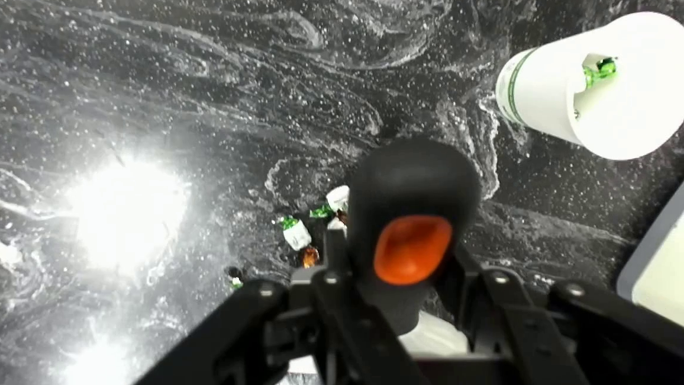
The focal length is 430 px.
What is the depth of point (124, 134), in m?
0.343
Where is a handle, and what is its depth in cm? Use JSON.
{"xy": [414, 185], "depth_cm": 12.7}
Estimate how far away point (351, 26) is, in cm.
34.3
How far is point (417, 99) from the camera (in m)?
0.365
